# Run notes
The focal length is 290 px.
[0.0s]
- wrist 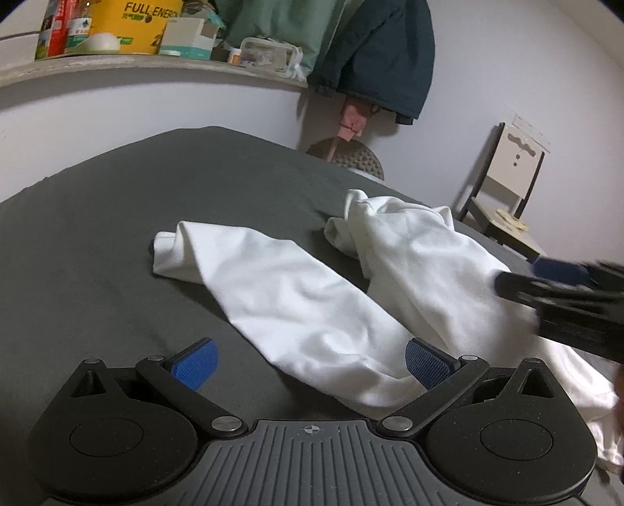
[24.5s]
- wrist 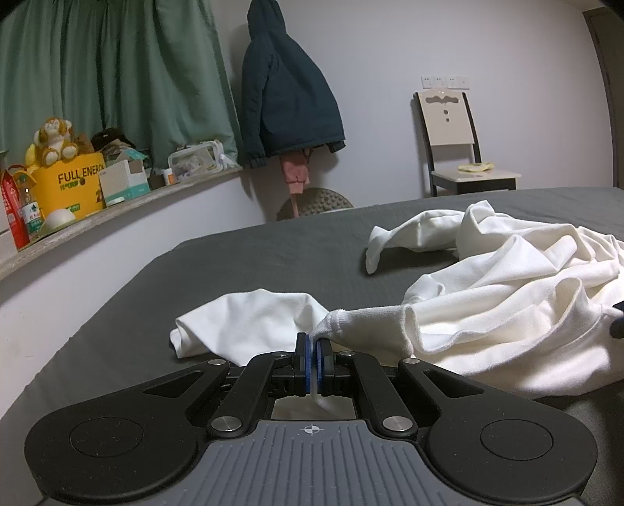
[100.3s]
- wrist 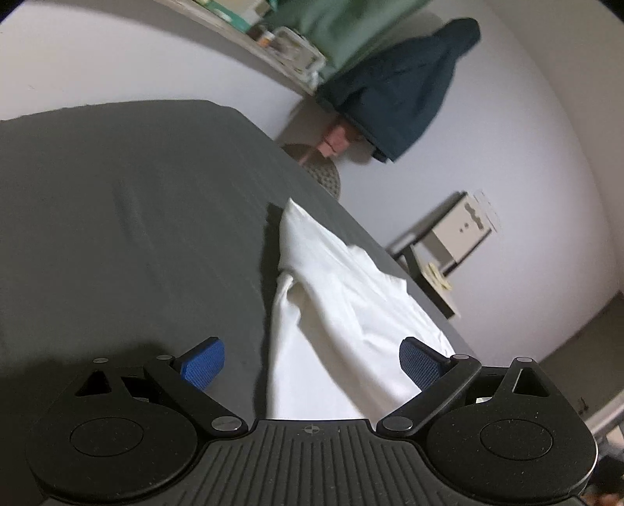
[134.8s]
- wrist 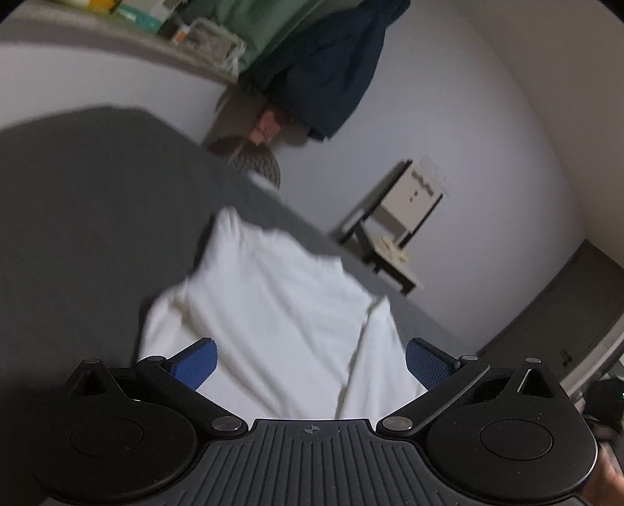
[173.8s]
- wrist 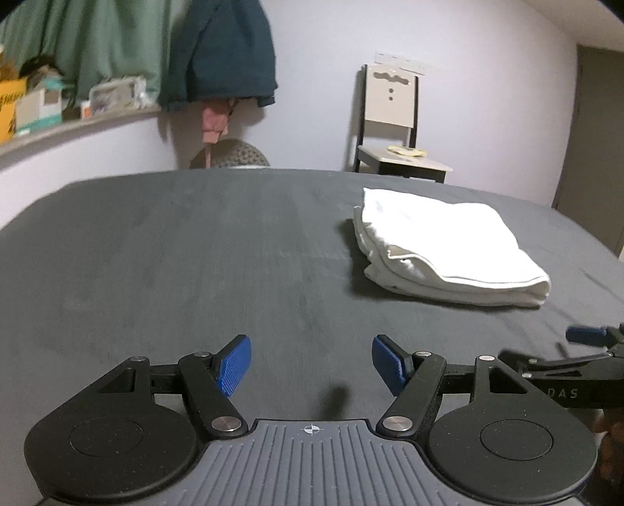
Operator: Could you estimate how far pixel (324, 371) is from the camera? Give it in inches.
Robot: 8.0
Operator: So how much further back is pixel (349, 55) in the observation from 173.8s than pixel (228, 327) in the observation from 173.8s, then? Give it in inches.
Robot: 45.2
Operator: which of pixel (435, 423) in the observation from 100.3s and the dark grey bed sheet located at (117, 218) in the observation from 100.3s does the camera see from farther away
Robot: dark grey bed sheet located at (117, 218) in the observation from 100.3s
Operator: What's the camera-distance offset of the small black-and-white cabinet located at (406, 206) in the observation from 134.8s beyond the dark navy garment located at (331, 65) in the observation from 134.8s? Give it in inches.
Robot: 28.7
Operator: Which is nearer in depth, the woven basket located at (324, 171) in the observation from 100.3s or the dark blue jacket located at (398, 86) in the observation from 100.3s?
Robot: dark blue jacket
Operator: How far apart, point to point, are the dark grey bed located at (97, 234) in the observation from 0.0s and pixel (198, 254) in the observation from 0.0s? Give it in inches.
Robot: 4.8
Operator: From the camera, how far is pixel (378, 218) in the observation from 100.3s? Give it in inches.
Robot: 73.3
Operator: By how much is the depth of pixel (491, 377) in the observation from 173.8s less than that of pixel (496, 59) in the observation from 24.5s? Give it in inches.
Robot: 47.4
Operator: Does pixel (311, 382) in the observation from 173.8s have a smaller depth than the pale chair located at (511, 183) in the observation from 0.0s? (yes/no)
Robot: yes
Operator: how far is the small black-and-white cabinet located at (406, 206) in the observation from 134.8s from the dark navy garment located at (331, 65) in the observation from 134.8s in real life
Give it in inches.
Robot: 40.1
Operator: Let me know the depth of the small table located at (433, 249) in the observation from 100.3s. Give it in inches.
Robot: 73.0
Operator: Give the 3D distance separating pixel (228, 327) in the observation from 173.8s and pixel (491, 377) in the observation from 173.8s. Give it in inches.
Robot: 7.7
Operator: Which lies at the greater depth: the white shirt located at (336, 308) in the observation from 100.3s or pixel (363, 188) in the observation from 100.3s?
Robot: pixel (363, 188) in the observation from 100.3s
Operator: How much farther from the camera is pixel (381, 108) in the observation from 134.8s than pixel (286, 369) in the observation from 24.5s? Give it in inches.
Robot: 55.9
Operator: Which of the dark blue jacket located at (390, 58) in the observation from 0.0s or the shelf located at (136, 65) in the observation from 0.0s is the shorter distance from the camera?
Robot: shelf
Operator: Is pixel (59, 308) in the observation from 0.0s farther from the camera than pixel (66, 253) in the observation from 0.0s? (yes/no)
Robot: no
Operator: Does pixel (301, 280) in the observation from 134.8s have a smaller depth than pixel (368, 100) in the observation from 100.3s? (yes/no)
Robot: yes
